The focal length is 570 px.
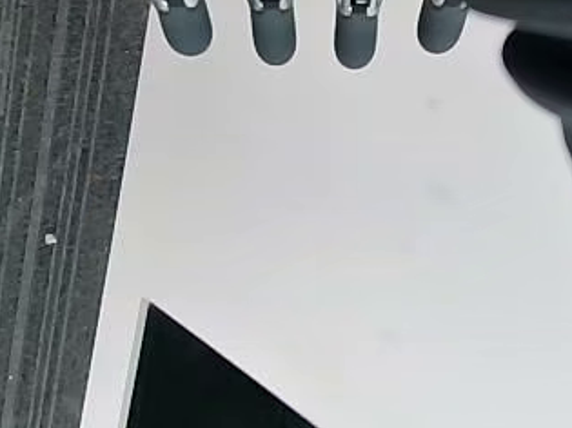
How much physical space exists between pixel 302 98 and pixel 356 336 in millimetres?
221

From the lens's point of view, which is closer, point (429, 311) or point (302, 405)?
point (429, 311)

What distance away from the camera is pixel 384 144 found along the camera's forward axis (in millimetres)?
451

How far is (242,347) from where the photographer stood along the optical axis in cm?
57.9

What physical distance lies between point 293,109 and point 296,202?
0.088 m

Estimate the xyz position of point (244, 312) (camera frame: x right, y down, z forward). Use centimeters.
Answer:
(-4.1, 9.9, 57.7)

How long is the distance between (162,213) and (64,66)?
19.8 centimetres

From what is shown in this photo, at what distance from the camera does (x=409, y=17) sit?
432 millimetres

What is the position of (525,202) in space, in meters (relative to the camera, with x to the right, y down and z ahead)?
(0.161, -0.008, 0.364)

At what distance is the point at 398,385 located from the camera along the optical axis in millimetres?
441

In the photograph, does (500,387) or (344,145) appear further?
(344,145)

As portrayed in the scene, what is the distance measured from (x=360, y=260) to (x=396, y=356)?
0.082 meters

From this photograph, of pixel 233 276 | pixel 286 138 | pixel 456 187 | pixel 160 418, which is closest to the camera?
pixel 456 187

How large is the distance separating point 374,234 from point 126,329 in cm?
41.2

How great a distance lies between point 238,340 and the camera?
0.584 m

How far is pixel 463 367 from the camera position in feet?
1.311

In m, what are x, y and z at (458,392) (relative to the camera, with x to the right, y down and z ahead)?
(0.125, 0.130, 0.402)

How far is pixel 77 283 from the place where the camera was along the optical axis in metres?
0.749

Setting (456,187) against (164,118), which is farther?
(164,118)

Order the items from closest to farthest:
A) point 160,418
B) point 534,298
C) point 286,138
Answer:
point 534,298, point 286,138, point 160,418

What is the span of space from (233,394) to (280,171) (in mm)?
230

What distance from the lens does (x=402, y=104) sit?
438 millimetres

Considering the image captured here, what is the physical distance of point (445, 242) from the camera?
409 mm
